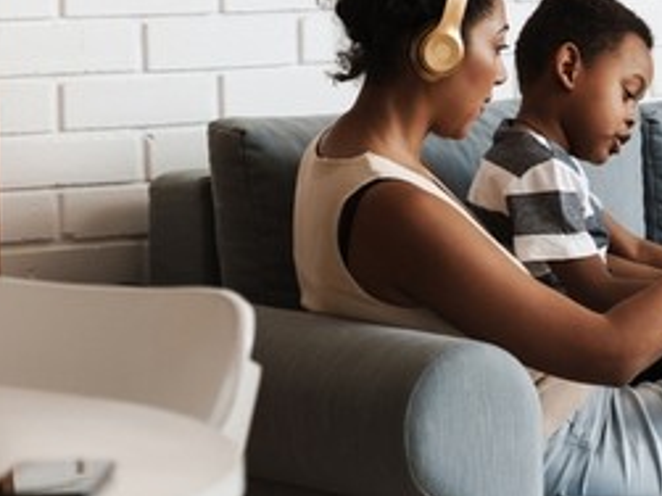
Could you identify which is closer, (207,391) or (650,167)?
(207,391)

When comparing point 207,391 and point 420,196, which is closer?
point 207,391

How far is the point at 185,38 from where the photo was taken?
11.6 ft

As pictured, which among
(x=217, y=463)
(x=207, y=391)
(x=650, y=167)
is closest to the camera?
(x=217, y=463)

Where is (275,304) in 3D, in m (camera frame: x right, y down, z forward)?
(-0.06, 0.06, 3.17)

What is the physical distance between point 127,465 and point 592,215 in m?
1.45

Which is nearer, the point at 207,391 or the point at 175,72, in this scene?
the point at 207,391

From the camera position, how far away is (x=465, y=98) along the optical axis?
9.49 ft

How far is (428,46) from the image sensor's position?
2.84m

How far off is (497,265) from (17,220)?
0.83 meters

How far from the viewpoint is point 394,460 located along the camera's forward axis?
8.89 ft

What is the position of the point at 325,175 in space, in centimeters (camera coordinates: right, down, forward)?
(-1, -7, 289)

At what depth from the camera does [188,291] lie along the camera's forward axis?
2174mm

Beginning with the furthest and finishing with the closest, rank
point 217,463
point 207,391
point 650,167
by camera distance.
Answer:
1. point 650,167
2. point 207,391
3. point 217,463

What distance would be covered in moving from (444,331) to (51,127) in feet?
2.43

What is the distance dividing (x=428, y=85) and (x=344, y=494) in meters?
0.42

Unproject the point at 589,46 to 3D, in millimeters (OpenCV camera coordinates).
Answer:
(276, -216, 3056)

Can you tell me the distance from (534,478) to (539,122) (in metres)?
0.49

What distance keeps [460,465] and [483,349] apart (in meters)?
0.11

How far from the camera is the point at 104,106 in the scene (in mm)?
3476

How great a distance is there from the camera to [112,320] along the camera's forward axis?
7.28ft

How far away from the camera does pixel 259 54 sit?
3.60 meters

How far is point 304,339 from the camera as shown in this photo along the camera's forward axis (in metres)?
2.89
